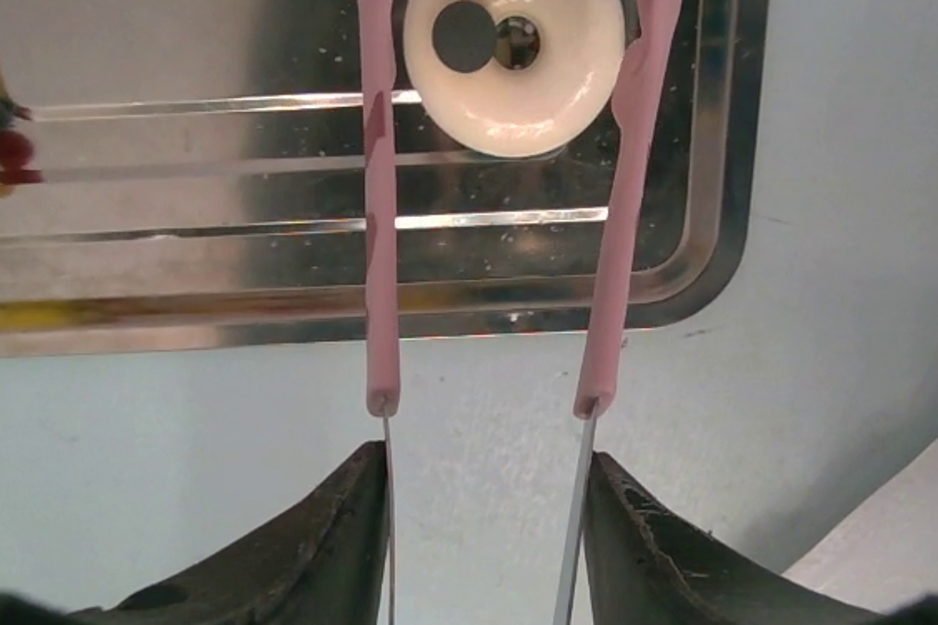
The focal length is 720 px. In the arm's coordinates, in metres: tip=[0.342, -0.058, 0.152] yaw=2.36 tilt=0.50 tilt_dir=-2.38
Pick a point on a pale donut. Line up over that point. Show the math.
Pale donut: at (512, 112)
Spot straight below the gripper: (486, 293)
Gap right in the image ≈ 0.009 m
Gap up in the image ≈ 0.066 m
Image right, in the arm's axes = (cos(yaw), sin(yaw)) = (cos(2.36), sin(2.36)) = (-0.710, 0.704)
Image up, in the arm's axes = (-sin(yaw), cos(yaw)) = (-0.704, -0.710)
Move = gap right · image right + gap up · image up = 0.009 · (-0.710, 0.704) + 0.066 · (-0.704, -0.710) = (-0.053, -0.041) m
New position = tip + move = (0.342, -0.058) + (-0.053, -0.041) = (0.289, -0.099) m
Length of the move = √((-0.053)² + (-0.041)²) = 0.067 m
Already lined up (within 0.02 m)? 0.067 ≥ 0.02, so no
